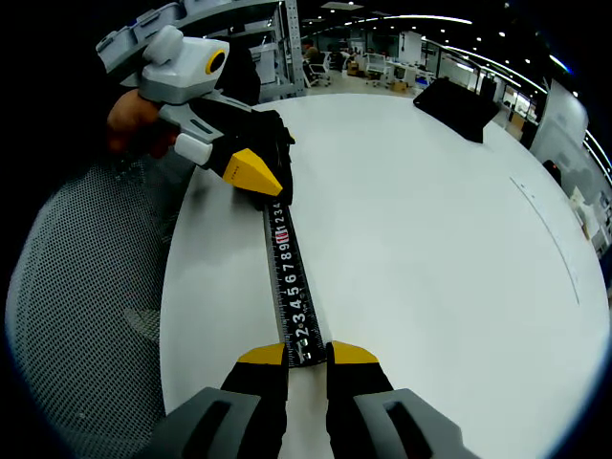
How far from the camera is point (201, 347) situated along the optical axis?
0.406 ft

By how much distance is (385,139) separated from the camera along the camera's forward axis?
281 millimetres

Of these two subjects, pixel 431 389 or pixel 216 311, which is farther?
pixel 216 311

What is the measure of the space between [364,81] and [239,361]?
5.02 metres

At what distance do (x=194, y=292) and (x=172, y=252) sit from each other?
0.06 metres

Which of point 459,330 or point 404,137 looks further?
point 404,137

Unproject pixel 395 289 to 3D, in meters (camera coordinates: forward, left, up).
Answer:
(0.139, -0.066, -0.035)

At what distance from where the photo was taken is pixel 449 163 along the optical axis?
232 millimetres

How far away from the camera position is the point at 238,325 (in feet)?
0.44

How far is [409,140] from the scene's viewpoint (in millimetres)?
279

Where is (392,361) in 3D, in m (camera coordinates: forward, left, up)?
(0.111, -0.057, -0.081)

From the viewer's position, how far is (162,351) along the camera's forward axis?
0.393ft

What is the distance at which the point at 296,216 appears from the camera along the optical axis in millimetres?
193

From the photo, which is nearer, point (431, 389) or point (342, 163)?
point (431, 389)

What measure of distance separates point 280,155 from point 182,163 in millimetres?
213

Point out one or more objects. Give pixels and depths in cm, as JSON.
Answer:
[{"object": "blade", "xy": [289, 277], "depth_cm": 13.9}]

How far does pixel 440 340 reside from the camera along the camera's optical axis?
0.368ft

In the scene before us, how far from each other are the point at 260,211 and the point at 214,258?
0.07m
